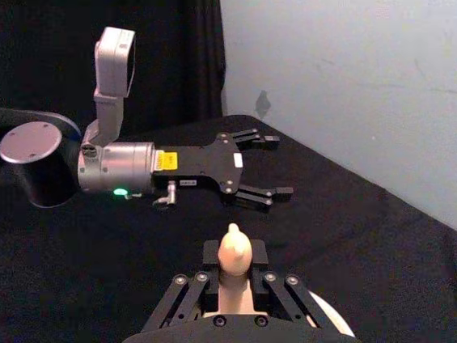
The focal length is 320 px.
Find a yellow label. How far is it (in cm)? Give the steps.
Location: (167, 160)
Edge pixels: (157, 161), (177, 161)
Size in pixels = 177 - 157 = 20 px
True size ≈ 2.2 cm
Depth = focal length * true size / size in pixels = 320 * 2.2 / 20 = 35.2 cm
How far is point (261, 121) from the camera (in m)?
0.827
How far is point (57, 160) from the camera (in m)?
0.312
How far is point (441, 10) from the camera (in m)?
0.388
